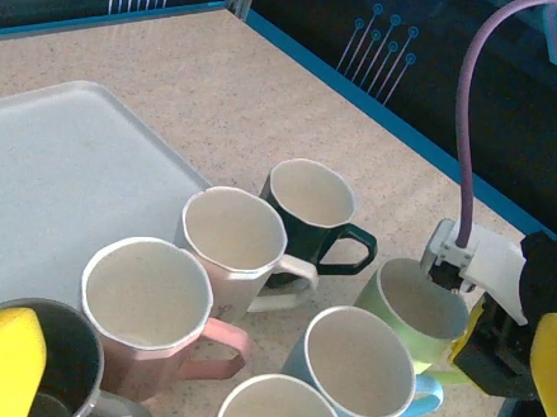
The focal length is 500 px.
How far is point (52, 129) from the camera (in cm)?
54.1
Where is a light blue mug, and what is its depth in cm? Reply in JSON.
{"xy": [362, 361], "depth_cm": 37.5}
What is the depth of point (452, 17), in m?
0.75
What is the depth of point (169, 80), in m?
0.69
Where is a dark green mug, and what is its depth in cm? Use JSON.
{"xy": [311, 199], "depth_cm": 47.6}
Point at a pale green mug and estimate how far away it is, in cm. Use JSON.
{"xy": [412, 301], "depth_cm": 43.2}
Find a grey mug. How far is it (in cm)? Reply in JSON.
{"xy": [64, 355], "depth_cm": 30.4}
